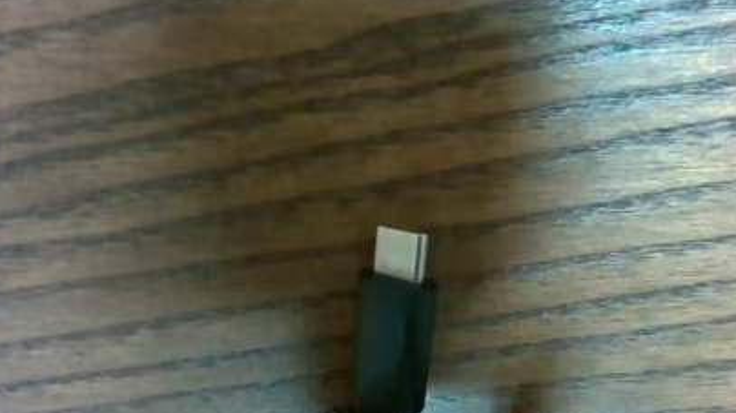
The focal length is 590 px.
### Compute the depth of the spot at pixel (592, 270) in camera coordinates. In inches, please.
Maybe 3.4in.

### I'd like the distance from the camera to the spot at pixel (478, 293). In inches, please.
I'd say 3.5in.

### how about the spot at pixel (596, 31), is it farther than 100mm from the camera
No

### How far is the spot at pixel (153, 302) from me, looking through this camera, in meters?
Its depth is about 0.097m.

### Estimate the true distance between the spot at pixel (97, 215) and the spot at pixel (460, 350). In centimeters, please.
Roughly 5.9cm in a straight line.

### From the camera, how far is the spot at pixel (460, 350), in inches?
It's 3.7in away.

